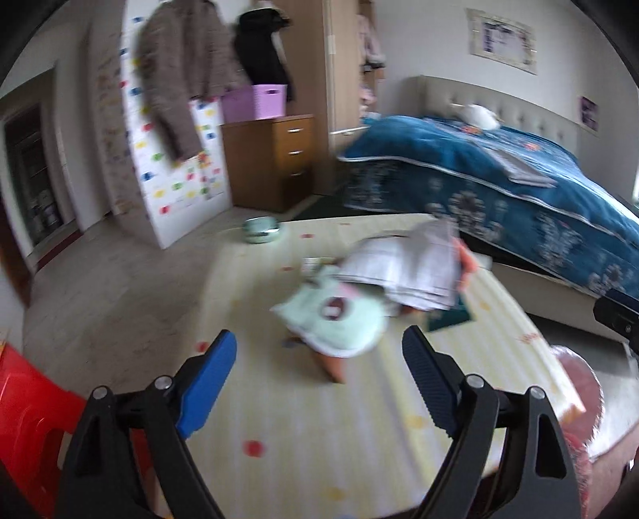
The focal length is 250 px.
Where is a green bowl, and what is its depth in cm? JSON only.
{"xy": [262, 230], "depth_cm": 40.6}
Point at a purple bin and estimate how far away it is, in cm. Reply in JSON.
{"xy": [260, 100], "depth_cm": 112.5}
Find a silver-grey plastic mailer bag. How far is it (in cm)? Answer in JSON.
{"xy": [407, 268], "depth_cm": 24.6}
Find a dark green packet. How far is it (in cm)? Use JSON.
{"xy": [451, 317], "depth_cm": 23.8}
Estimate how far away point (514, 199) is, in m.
0.44
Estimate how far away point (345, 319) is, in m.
0.22
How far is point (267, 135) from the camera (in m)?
1.20
